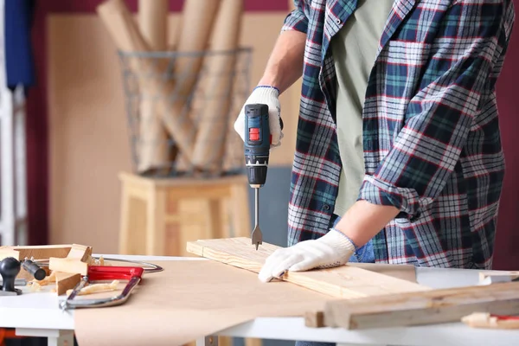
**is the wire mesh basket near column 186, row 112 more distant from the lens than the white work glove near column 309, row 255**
Yes.

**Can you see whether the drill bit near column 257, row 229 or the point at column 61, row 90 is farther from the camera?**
point at column 61, row 90

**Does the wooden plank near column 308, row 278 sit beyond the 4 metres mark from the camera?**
No.

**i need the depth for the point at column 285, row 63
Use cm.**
286.3

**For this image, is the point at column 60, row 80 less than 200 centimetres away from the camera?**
No.

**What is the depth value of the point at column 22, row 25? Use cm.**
454.8

